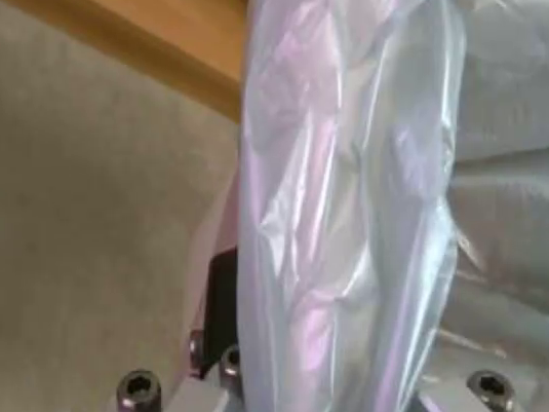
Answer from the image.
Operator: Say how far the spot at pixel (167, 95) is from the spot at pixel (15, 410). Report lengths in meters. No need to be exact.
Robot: around 0.27m
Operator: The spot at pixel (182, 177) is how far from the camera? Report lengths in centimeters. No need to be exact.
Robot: around 51cm
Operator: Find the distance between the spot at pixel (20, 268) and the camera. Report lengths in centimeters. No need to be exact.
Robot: around 40cm
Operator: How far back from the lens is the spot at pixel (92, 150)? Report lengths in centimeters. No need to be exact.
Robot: around 46cm
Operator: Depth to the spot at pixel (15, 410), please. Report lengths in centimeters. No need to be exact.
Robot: around 38cm
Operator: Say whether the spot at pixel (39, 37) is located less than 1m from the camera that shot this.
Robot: yes
